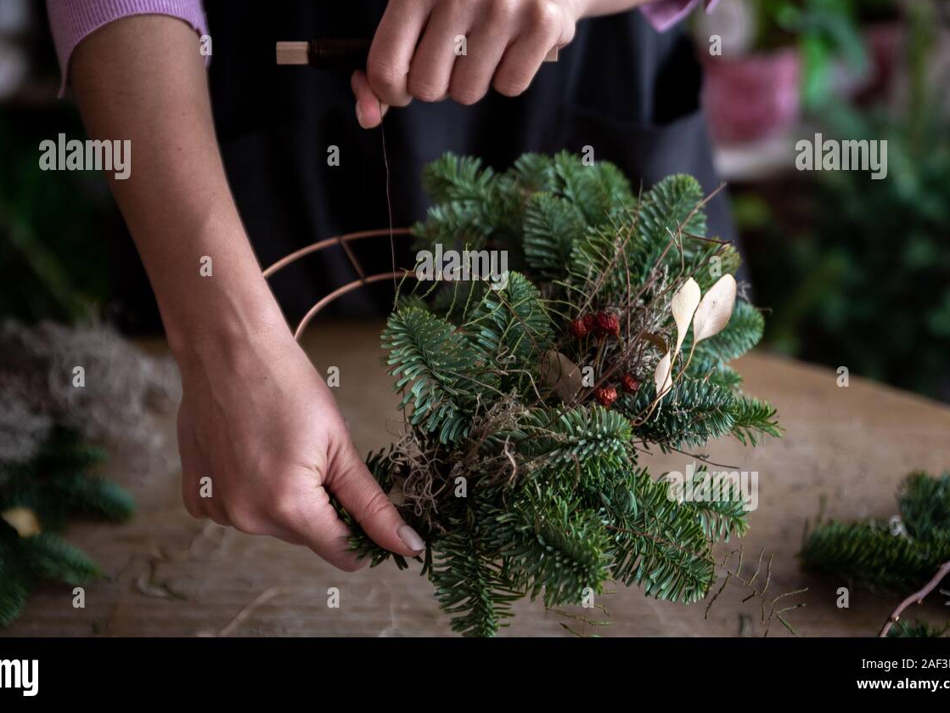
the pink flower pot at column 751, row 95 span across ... 0.13 m
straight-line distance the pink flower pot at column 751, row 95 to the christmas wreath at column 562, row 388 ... 1.09 m
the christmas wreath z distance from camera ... 0.73 m
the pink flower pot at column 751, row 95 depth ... 1.73 m
